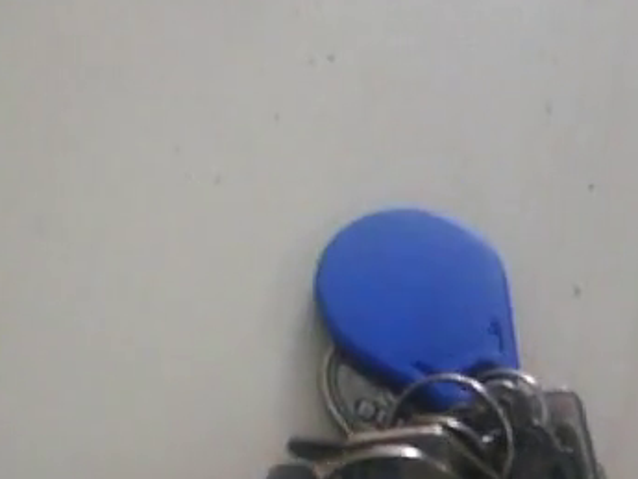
**If the image were flipped top to bottom before planning, on which side, right or left, would the blue fob appear?
A: right
B: left**
A

**Starting from the centre of the picture, which direction leads away from the blue fob, right or left?
A: right
B: left**
B

